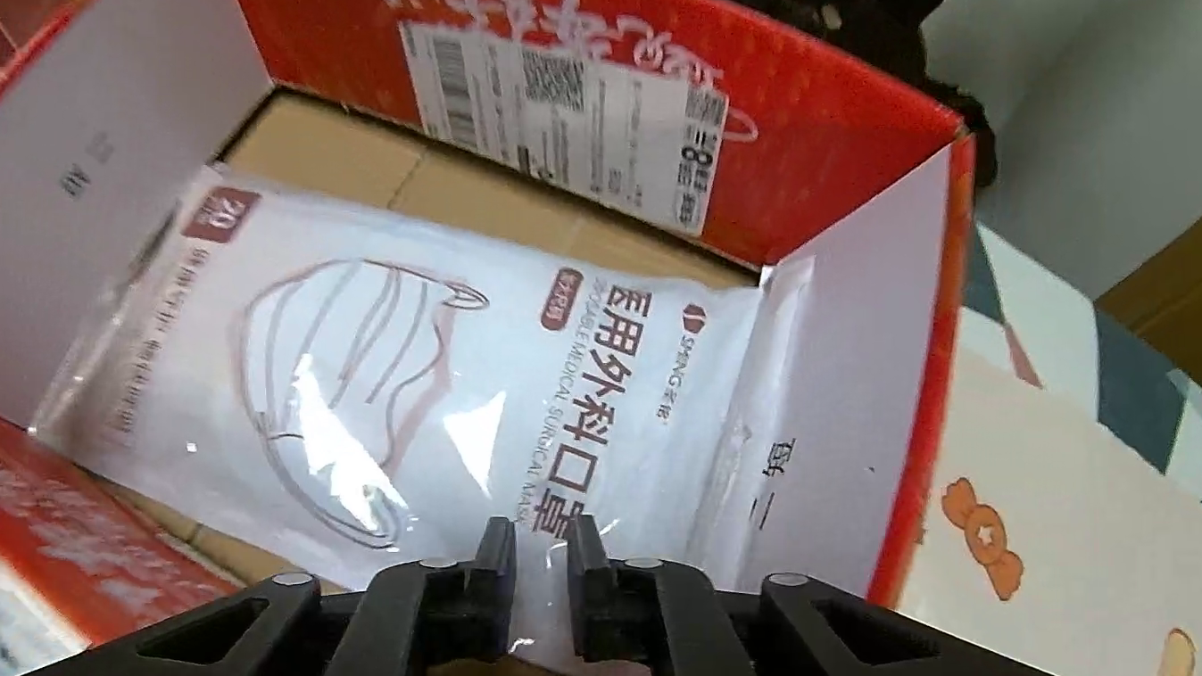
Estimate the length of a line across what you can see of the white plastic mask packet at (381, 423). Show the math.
True size: about 13.4 cm
Edges: (331, 580), (444, 227)
Size in the image = sqrt((444 - 331)^2 + (580 - 227)^2) = 371 px
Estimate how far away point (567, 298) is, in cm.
23.3
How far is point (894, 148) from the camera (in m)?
0.178
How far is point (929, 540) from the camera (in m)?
0.240
